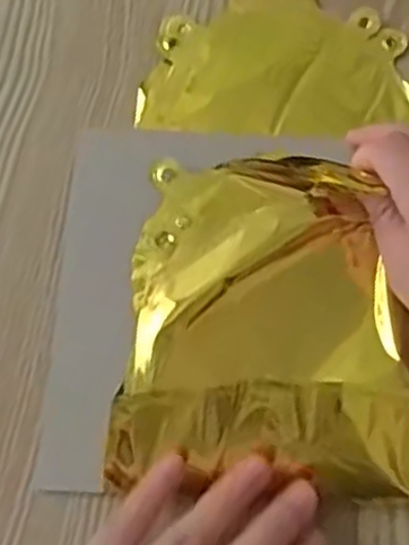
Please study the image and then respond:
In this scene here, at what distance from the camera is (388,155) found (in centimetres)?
32.3

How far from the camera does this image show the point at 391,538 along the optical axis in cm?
33.1

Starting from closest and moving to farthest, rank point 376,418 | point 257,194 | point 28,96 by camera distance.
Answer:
1. point 376,418
2. point 257,194
3. point 28,96

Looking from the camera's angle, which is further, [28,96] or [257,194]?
[28,96]

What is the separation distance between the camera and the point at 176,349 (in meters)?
0.333

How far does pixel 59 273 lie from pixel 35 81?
0.332 ft

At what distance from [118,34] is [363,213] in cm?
15.7

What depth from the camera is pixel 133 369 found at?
332mm

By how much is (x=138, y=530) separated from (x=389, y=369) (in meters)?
0.118

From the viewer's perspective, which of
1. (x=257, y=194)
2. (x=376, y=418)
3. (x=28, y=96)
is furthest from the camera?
(x=28, y=96)

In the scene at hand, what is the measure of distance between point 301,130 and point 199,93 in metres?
0.053

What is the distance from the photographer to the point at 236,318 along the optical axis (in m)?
0.332

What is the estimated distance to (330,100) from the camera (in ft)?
1.236

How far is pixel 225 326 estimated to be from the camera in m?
0.332

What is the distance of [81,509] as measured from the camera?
34.1 centimetres

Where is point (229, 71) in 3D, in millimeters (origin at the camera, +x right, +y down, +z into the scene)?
(13, -100, 384)

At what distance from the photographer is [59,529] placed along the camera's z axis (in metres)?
0.341

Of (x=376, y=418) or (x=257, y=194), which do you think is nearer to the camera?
(x=376, y=418)

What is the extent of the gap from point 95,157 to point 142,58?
0.058m

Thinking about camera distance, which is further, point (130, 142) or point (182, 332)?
point (130, 142)

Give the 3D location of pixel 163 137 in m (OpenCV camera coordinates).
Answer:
(-0.019, -0.065, 0.375)

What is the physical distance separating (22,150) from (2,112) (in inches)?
0.92

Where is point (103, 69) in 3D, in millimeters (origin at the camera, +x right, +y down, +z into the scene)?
(-50, -102, 391)
